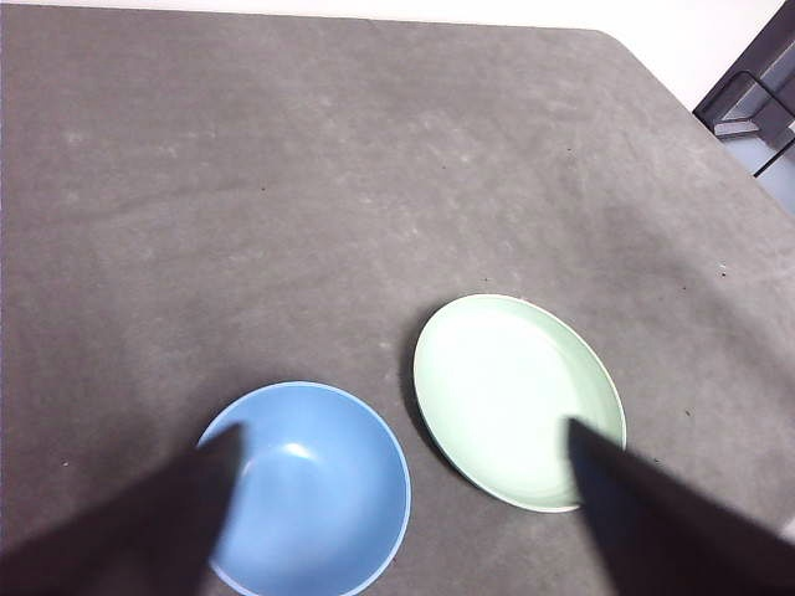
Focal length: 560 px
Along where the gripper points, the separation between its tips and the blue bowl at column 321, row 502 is 8 in.
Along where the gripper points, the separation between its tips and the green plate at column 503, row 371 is 14 in.
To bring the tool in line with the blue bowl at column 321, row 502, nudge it left.
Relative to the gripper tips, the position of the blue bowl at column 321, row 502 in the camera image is lower.
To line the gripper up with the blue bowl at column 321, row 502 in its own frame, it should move 2 in to the left and 8 in down.
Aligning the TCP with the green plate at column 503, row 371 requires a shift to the right.
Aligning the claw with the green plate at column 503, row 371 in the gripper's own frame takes 3 in to the right and 7 in down.
